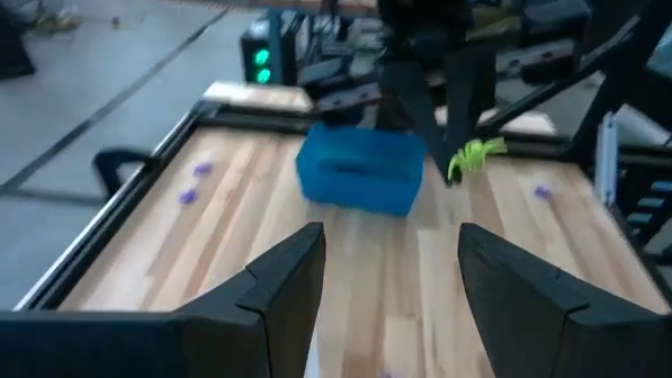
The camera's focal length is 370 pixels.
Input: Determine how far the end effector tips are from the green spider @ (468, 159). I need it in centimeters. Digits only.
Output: 10.7
